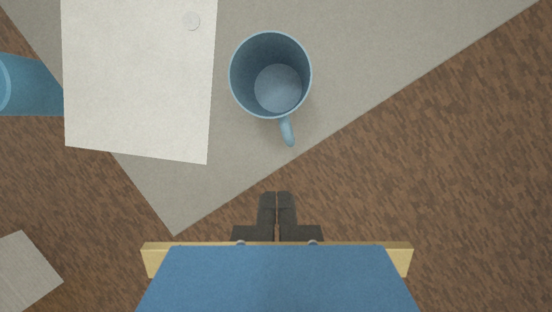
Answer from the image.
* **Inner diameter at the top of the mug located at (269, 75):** 7.1 centimetres
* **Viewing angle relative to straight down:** 10 degrees
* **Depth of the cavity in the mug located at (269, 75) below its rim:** 9.4 centimetres
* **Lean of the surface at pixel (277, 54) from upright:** 4 degrees
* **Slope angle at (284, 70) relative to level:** 0 degrees
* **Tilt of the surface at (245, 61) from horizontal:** 88 degrees
